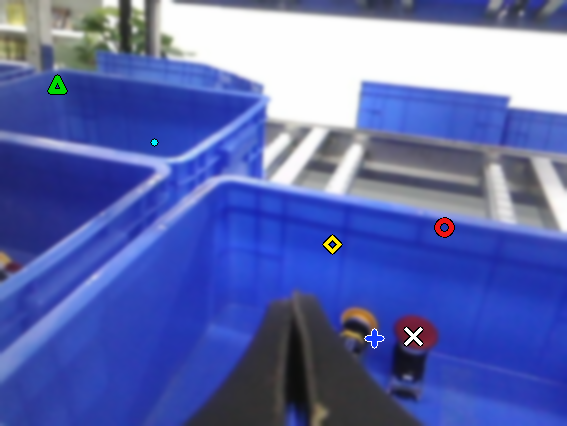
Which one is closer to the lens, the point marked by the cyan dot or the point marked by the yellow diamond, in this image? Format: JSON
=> {"answer": "point marked by the yellow diamond"}
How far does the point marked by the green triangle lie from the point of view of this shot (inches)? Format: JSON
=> {"answer_in": 32.7}
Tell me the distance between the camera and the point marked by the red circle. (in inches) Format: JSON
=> {"answer_in": 16.1}
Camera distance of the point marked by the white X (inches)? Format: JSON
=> {"answer_in": 15.6}
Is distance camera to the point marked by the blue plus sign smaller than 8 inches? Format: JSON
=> {"answer": false}
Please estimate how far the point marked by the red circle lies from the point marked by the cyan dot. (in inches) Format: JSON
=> {"answer_in": 22.6}
